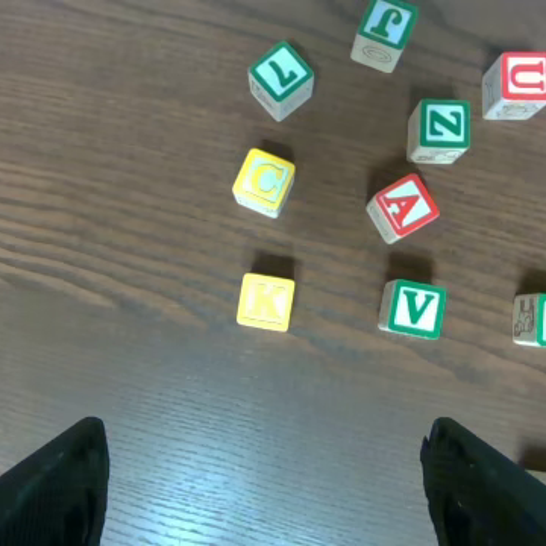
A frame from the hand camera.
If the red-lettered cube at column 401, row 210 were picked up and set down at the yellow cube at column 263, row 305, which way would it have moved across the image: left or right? Left.
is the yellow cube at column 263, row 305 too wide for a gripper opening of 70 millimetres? No.
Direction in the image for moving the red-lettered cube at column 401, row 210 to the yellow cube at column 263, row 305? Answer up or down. Down.
